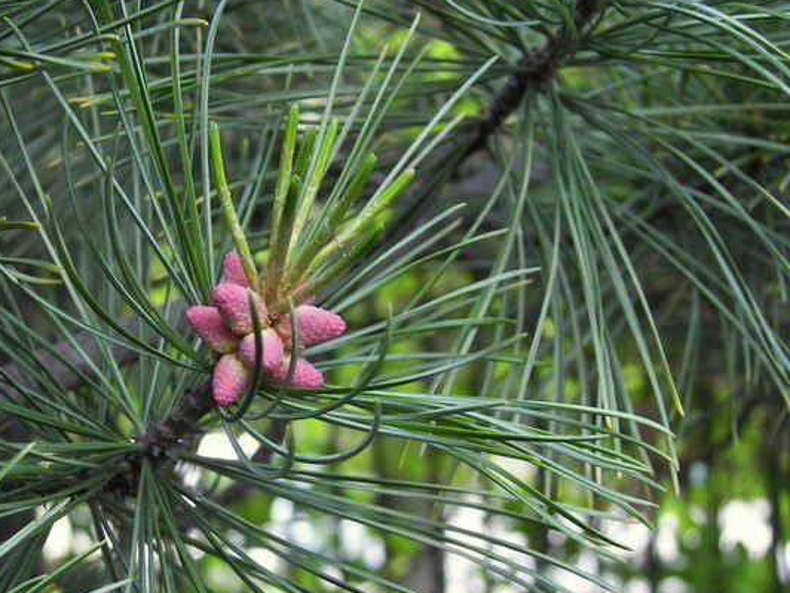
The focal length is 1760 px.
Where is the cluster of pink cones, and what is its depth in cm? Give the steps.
Position in the image: (260, 330)
Edge pixels: (187, 311), (321, 373)
Size in pixels = sqrt((321 - 187)^2 + (373 - 311)^2) = 148 px
Actual size: about 2.6 cm
Depth = focal length * actual size / size in pixels = 1760 * 2.6 / 148 = 30.9 cm
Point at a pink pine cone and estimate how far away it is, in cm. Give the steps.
Position in the image: (311, 326)
Edge pixels: (275, 327), (346, 324)
Size in pixels = sqrt((346 - 275)^2 + (327 - 324)^2) = 71 px
Actual size: about 1.3 cm
Depth = focal length * actual size / size in pixels = 1760 * 1.3 / 71 = 32.2 cm
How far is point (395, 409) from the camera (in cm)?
32.4
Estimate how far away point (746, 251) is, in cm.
45.8
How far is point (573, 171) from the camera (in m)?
0.394
